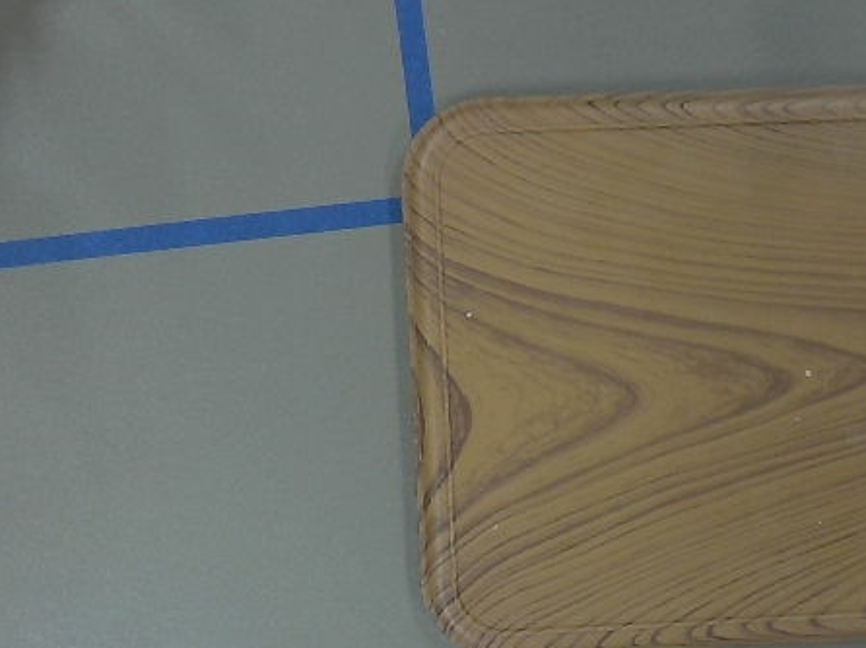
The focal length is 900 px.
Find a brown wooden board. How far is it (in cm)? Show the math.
Pixel: (771, 359)
Edges: (766, 94), (784, 639)
Size in pixels = sqrt((784 - 766)^2 + (639 - 94)^2) = 545 px
Real size: about 21.2 cm
Depth = focal length * real size / size in pixels = 900 * 21.2 / 545 = 35.0 cm
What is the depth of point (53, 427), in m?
0.348
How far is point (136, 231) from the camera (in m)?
0.345
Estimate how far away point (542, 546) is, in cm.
34.9
